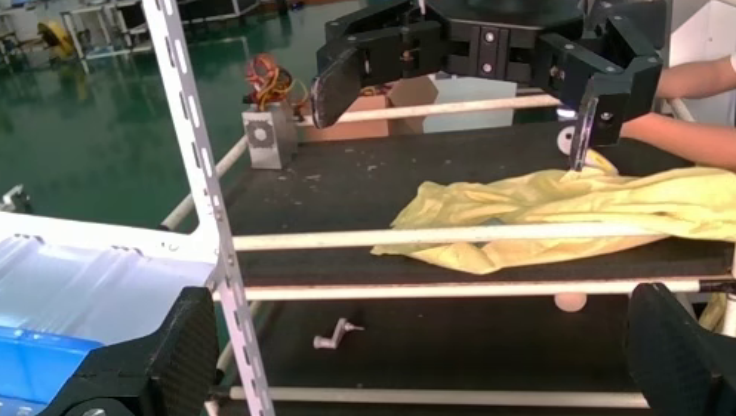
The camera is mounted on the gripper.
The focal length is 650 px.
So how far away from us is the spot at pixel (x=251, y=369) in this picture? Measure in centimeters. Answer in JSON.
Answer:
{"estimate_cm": 81.0}
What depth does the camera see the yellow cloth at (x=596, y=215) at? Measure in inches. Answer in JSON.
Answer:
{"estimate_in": 48.7}
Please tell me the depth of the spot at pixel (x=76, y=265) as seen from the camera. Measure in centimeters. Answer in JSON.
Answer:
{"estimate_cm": 68.3}
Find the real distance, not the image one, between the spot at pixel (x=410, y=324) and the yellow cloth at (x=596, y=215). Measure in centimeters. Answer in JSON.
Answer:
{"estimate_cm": 54.9}
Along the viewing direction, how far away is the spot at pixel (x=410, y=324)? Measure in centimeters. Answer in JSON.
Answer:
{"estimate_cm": 157.5}
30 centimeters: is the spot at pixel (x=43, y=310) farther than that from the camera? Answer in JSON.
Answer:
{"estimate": true}
